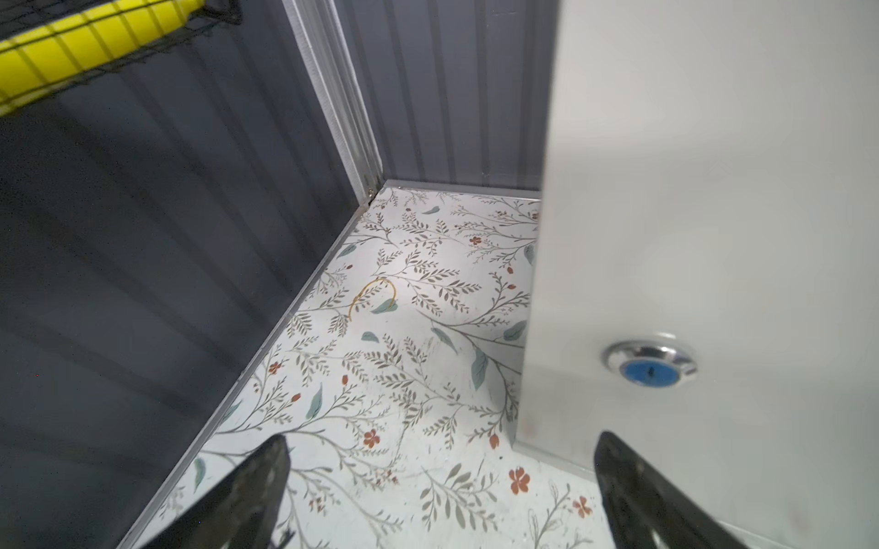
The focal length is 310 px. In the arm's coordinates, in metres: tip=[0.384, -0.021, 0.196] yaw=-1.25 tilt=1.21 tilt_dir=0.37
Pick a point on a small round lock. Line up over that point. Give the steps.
Small round lock: at (654, 364)
Where the gripper would land: (469, 525)
Error right in the picture ≈ 0.074 m
Error up in the picture ≈ 0.024 m
Picture right, in the arm's axes = (cos(yaw), sin(yaw)) = (cos(-1.25), sin(-1.25)) = (0.315, -0.949)
Picture up, in the arm's axes = (-sin(yaw), cos(yaw)) = (0.949, 0.315)
Move = error right × picture right + error up × picture up = 0.074 × (0.315, -0.949) + 0.024 × (0.949, 0.315) = (0.046, -0.063) m
New position = tip + move = (0.384, -0.021) + (0.046, -0.063) = (0.430, -0.084) m
Length of the move = √(0.046² + (-0.063)²) = 0.078 m
Lined up already (within 0.02 m)? 0.078 ≥ 0.02, so no
